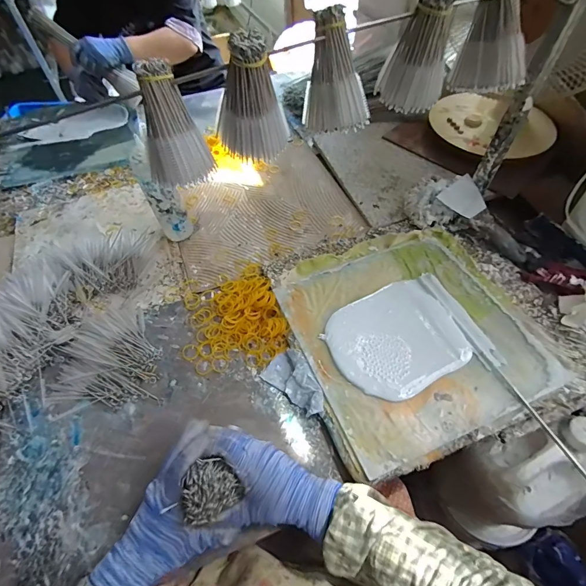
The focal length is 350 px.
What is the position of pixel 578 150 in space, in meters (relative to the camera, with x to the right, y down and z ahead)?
(0.684, -0.342, 0.856)

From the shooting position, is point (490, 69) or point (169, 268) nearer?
point (490, 69)

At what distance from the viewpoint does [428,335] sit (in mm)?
578

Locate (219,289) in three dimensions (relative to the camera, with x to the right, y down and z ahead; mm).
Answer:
(-147, -7, 683)

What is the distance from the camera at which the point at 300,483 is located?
0.419 m

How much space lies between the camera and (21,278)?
0.616m

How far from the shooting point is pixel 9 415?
1.759 feet

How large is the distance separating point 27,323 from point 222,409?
0.384 metres

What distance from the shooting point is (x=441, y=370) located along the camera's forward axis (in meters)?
0.547

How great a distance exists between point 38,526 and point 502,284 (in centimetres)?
83.5

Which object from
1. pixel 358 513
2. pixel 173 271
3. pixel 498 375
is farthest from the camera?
pixel 173 271

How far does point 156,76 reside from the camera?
1.152 feet

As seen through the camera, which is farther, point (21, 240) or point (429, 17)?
point (21, 240)

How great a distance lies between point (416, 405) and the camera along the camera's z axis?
0.522 meters

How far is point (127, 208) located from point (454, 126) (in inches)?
33.66

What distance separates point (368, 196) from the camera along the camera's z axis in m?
0.830

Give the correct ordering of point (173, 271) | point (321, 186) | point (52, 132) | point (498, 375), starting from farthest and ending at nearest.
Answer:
point (52, 132) → point (321, 186) → point (173, 271) → point (498, 375)

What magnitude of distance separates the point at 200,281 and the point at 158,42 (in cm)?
81.1

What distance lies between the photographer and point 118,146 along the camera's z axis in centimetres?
96.8

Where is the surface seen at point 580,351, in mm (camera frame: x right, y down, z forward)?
(462, 94, 577)

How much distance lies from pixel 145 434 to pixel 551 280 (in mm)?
753

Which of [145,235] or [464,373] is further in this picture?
[145,235]

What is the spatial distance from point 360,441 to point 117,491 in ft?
1.135
